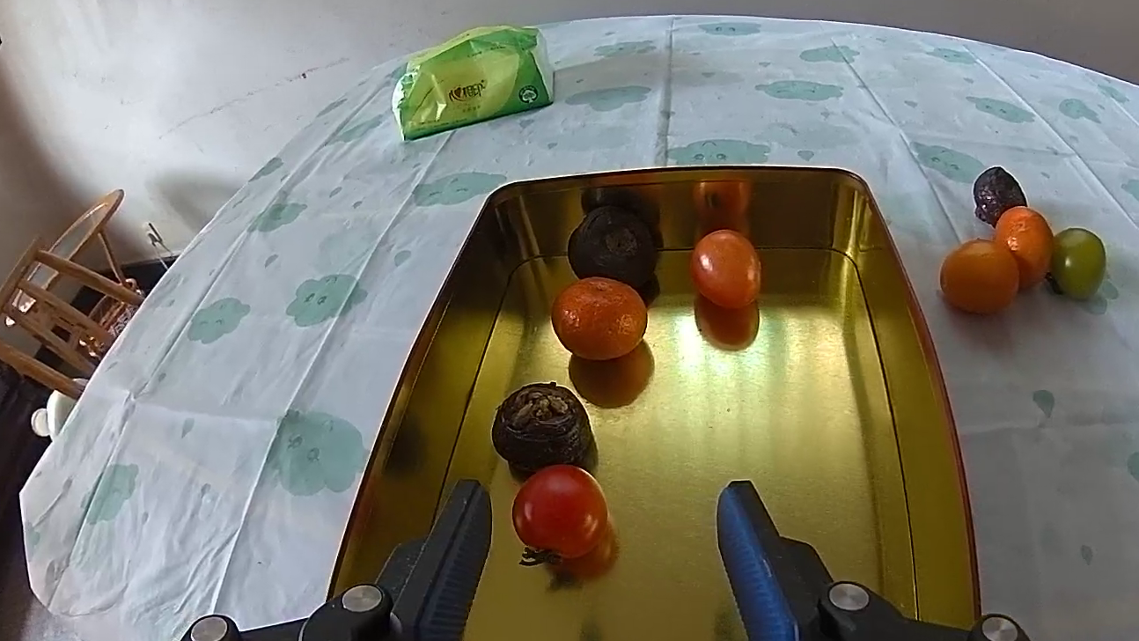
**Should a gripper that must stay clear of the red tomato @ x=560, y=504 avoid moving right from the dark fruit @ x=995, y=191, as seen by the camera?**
no

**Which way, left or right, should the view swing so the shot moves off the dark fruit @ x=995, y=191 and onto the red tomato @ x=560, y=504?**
left

